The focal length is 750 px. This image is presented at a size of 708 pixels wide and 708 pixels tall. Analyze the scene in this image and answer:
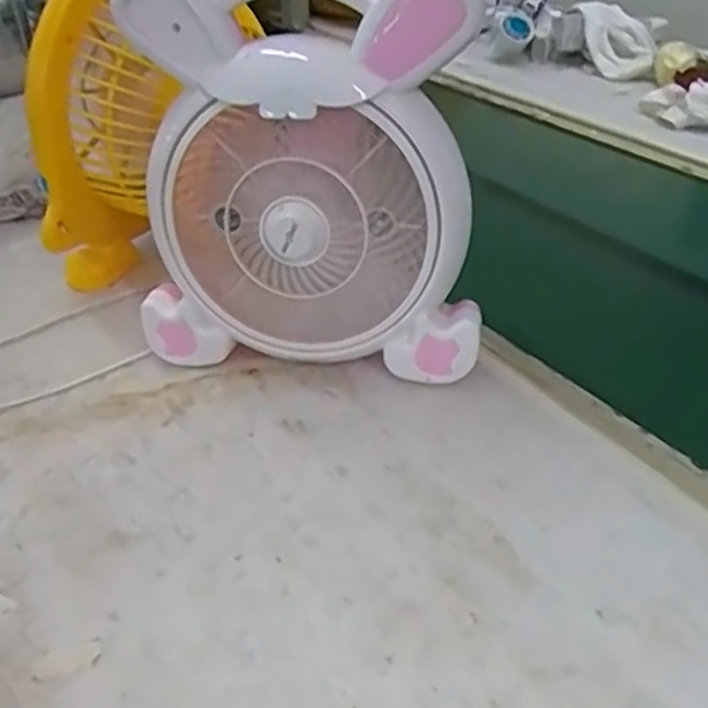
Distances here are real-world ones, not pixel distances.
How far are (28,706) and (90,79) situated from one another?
0.510 meters

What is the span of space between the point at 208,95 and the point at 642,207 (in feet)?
1.988

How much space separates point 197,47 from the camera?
0.494 meters

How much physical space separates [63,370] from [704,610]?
507 mm

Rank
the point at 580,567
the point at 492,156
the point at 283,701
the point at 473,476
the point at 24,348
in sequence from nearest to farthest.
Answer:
the point at 283,701
the point at 580,567
the point at 473,476
the point at 24,348
the point at 492,156

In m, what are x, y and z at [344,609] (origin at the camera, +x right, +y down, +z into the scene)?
(-0.005, 0.139, 0.411)

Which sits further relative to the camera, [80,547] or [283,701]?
[80,547]

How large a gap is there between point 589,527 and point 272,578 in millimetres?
189

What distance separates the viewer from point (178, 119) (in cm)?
50.4

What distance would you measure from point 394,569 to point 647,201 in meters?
0.649

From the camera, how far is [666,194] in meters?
0.888

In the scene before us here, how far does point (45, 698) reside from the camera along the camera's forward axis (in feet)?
1.217

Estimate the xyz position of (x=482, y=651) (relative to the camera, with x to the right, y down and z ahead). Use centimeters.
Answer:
(6.5, 15.2, 38.2)

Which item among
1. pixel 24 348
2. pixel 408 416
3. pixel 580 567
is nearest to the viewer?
pixel 580 567

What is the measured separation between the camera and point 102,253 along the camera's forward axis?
70.9cm

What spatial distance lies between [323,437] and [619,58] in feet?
3.287

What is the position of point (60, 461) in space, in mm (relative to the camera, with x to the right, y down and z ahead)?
(-190, 70, 491)

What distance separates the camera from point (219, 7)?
476mm

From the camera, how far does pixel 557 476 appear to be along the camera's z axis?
0.484 meters

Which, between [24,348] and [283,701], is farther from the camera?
[24,348]

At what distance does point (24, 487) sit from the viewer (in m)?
0.472

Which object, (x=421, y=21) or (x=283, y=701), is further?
(x=421, y=21)

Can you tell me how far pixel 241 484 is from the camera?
480 mm
